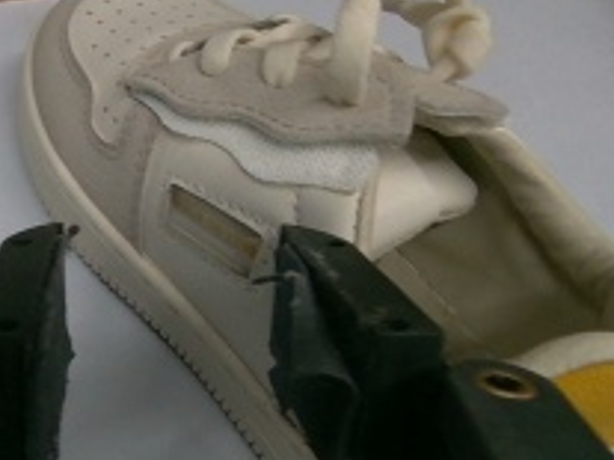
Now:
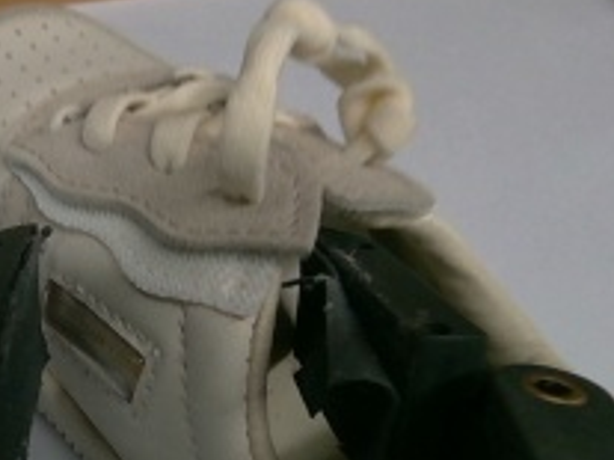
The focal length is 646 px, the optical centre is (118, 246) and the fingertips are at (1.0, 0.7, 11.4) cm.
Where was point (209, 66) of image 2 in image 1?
[297, 15]
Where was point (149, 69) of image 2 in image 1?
[243, 22]
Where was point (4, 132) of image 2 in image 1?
[124, 69]
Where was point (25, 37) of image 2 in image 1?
out of view
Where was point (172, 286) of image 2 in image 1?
[287, 173]
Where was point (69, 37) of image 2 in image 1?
out of view
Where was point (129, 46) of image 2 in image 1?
[220, 5]
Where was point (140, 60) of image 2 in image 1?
[233, 16]
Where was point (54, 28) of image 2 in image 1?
out of view
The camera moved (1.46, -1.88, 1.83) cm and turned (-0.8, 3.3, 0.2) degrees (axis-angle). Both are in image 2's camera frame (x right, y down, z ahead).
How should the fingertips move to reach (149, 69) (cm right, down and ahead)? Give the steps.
Match in image 1: (243, 22)
Lens distortion: small
Corrected for the turn = (243, 22) rotated by (0.8, -3.3, -0.2) degrees = (205, 14)
Parallax in x = 205 − 149 = 56 px
Pixels from centre = 205 − 118 = 87 px
Depth = (focal length × move right − pixels from centre × move ahead) / parallax = (646 × 1.46 − 87 × 1.83) / 56 = (943.16 − 159.21) / 56 = 783.95 / 56 = 14.0 cm
Right of the camera = (x − centre x) × depth / focal length = (149 − 118) × 14.0 / 646 = 0.7 cm
Down from the camera = (y − centre y) × depth / focal length = (69 − 246) × 14.0 / 646 = -3.8 cm
Offset = (right, down, depth) − fingertips = (0.7, -3.8, 14.0) − (1.0, 0.7, 11.4) = (-0.3, -4.5, 2.6) cm
Would closing now pinch that exact spot? no
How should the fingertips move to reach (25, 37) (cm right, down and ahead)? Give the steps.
Match in image 1: out of view, so can't triangulate
Estimated depth ≈ 13.8 cm
Right of the camera = (x − centre x) × depth / focal length = (25 − 118) × 13.8 / 646 = -2.0 cm
Down from the camera = (y − centre y) × depth / focal length = (37 − 246) × 13.8 / 646 = -4.5 cm
Offset = (right, down, depth) − fingertips = (-2.0, -4.5, 13.8) − (1.0, 0.7, 11.4) = (-3.0, -5.2, 2.4) cm
Would closing now pinch that exact spot? no
